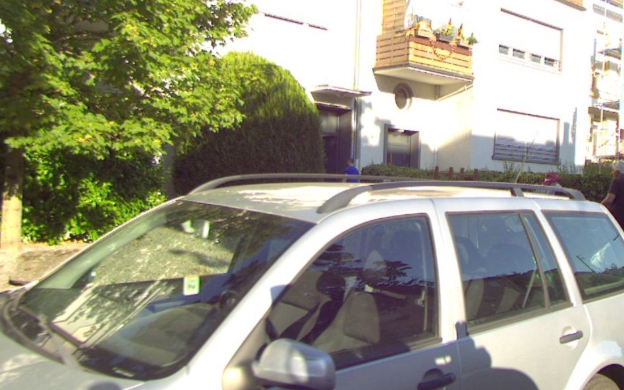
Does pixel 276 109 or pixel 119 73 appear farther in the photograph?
pixel 276 109

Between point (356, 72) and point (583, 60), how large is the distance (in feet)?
38.4

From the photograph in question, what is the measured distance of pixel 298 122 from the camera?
12.9 meters

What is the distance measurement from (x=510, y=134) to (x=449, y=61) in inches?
139

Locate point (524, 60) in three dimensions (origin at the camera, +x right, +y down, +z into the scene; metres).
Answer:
(6.64, -4.05, 20.24)

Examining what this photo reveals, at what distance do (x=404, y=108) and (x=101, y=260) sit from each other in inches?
661

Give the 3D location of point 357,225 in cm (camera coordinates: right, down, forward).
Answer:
(17, 10, 234)

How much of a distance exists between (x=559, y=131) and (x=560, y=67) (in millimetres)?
2061

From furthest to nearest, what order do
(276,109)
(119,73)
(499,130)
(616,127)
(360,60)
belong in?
1. (616,127)
2. (499,130)
3. (360,60)
4. (276,109)
5. (119,73)

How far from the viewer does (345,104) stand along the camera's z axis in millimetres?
17631

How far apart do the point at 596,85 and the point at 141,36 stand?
76.4 feet

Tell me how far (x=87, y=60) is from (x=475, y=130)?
13599 millimetres

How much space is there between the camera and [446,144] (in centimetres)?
1977

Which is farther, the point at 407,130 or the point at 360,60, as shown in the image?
the point at 407,130

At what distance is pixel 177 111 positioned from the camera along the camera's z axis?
7.90 meters

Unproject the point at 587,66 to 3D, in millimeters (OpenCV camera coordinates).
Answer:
(10774, -4823, 25154)

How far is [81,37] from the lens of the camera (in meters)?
9.89

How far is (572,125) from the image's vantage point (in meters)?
22.1

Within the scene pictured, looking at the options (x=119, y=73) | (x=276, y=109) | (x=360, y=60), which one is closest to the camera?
(x=119, y=73)

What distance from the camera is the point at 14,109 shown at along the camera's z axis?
731 centimetres

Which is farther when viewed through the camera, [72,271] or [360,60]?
[360,60]

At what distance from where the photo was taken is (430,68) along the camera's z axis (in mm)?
17782

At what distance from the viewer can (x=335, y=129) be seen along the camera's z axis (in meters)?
18.0
